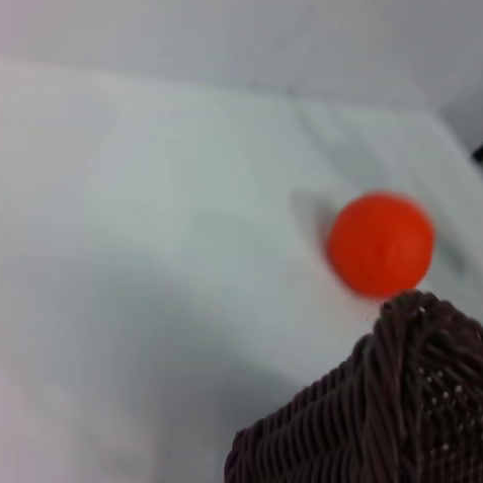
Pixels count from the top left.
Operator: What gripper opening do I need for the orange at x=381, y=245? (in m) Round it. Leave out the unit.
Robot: 0.08
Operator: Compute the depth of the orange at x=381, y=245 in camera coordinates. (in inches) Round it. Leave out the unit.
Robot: 18
